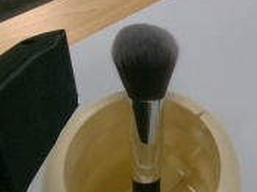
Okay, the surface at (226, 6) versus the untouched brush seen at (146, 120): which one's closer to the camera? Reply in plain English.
Looking at the surface at (226, 6) and the untouched brush seen at (146, 120), what sits nearer the lens is the untouched brush seen at (146, 120).
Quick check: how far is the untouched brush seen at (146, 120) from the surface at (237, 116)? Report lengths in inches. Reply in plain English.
The vector from the untouched brush seen at (146, 120) to the surface at (237, 116) has a length of 6.1 inches.
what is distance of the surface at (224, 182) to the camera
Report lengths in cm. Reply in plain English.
Seen from the camera, the surface at (224, 182) lies at a depth of 15.6 centimetres.
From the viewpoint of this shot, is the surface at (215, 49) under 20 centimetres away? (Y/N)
N
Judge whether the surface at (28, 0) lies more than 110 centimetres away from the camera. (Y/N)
Y
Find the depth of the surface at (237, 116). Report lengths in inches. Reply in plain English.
The surface at (237, 116) has a depth from the camera of 11.5 inches.
